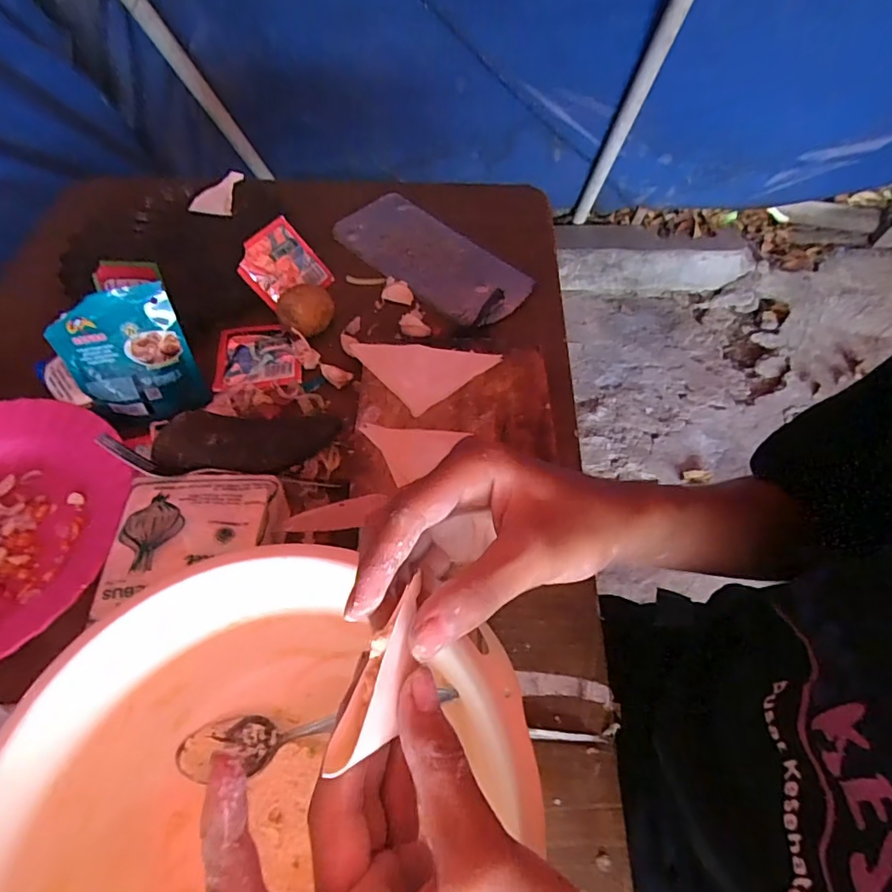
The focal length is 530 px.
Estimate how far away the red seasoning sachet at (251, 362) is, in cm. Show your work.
Edge pixels: (216, 363), (301, 363)
Real span ~ 8.0 cm
Apparent span = 301 - 216 = 85 px
Depth = focal length * real span / apparent span = 530 * 8.0 / 85 = 49.9 cm
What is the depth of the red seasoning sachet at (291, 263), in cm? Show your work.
Edge pixels: (271, 222), (326, 288)
Real span ~ 8.6 cm
Apparent span = sqrt((326 - 271)**2 + (288 - 222)**2) = 86 px
Depth = focal length * real span / apparent span = 530 * 8.6 / 86 = 53.0 cm
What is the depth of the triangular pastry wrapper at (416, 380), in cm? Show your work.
Edge pixels: (351, 346), (497, 364)
Real span ~ 13.0 cm
Apparent span = sqrt((497 - 351)**2 + (364 - 346)**2) = 147 px
Depth = focal length * real span / apparent span = 530 * 13.0 / 147 = 46.9 cm
